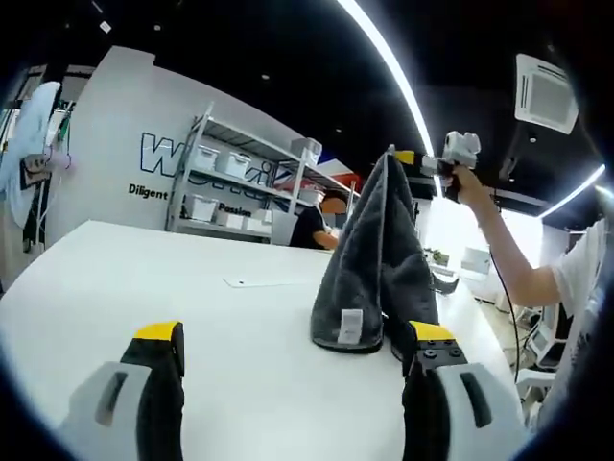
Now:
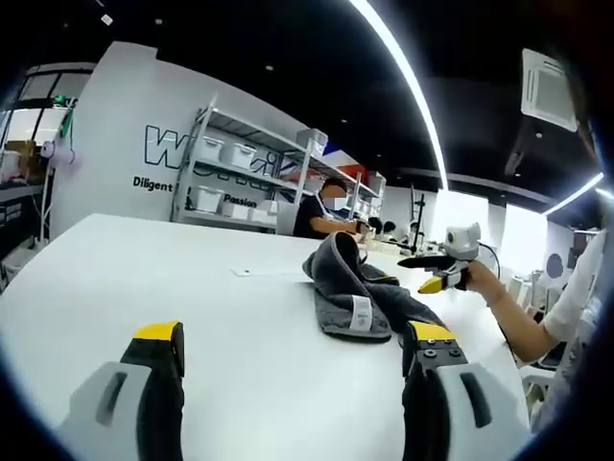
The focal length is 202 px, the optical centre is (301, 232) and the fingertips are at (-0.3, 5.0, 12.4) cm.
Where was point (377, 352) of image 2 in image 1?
[368, 362]
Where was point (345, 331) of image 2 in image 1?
[334, 344]
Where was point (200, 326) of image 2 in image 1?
[195, 334]
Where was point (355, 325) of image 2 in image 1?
[342, 339]
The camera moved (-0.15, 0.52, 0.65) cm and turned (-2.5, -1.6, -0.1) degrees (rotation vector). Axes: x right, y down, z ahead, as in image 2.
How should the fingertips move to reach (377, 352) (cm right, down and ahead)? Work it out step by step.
In image 1: (368, 362)
Lens distortion: too large to triangulate
Depth by eye: about 21.1 cm
Right of the camera: about 9.7 cm
Down from the camera: about 15.3 cm
From the fingertips = (right, down, depth) - fingertips = (9.7, 15.3, 21.1) - (-0.3, 5.0, 12.4) = (10.0, 10.3, 8.7) cm
Is that point where the fingertips would close? no
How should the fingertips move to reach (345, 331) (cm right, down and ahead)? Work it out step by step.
In image 1: (334, 344)
Lens distortion: too large to triangulate
Depth by eye: about 24.0 cm
Right of the camera: about 5.9 cm
Down from the camera: about 13.1 cm
From the fingertips = (right, down, depth) - fingertips = (5.9, 13.1, 24.0) - (-0.3, 5.0, 12.4) = (6.2, 8.1, 11.6) cm
Is that point where the fingertips would close? no
